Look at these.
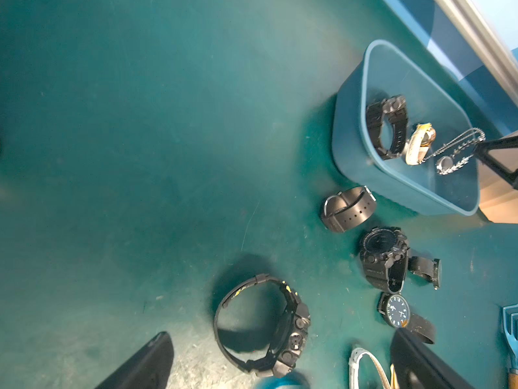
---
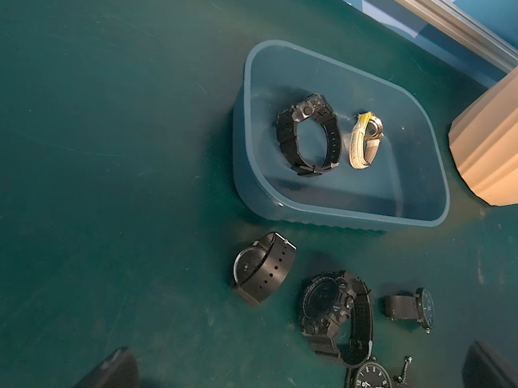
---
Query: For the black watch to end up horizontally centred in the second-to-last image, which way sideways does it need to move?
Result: Left
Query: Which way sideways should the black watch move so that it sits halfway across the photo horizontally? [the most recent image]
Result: Left
